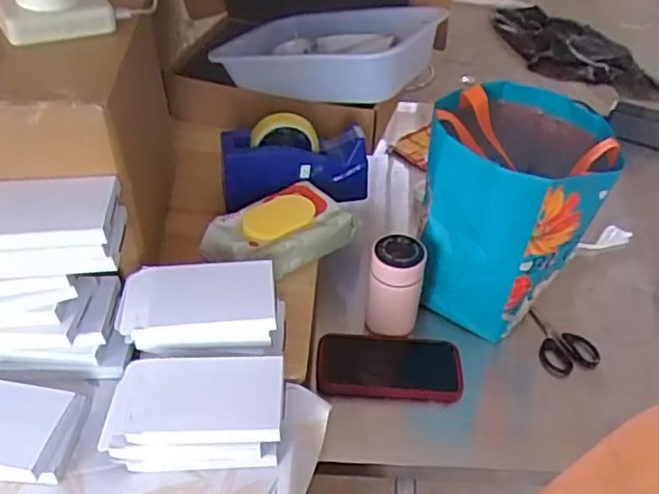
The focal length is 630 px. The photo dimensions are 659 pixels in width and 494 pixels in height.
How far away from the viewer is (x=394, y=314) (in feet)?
2.561

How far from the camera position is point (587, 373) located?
2.588 feet

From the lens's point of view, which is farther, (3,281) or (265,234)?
(265,234)

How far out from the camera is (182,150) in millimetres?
1045

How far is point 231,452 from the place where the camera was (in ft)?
1.951

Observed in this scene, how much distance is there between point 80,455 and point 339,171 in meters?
0.504

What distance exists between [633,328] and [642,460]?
588 mm

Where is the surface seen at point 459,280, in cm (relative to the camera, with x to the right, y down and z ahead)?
(16.2, 4.1, 78.7)

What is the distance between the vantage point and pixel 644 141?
3.956 feet

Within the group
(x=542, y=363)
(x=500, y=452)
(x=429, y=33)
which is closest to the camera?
(x=500, y=452)

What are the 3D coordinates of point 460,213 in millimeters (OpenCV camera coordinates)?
(155, -39, 745)

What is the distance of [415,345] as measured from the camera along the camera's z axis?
80.6 centimetres

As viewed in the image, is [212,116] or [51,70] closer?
[51,70]

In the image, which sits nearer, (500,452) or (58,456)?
(58,456)

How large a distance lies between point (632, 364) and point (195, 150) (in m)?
0.735

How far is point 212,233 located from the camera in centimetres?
79.3

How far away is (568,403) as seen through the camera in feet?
2.475

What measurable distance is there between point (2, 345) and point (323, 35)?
0.780 meters

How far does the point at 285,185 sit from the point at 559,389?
450 millimetres

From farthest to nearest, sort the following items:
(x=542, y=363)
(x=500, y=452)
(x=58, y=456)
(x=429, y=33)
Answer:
(x=429, y=33) > (x=542, y=363) > (x=500, y=452) > (x=58, y=456)

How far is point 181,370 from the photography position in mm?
629

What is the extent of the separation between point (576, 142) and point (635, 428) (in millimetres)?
544

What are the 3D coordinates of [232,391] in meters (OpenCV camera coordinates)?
(-0.094, 0.139, 0.609)
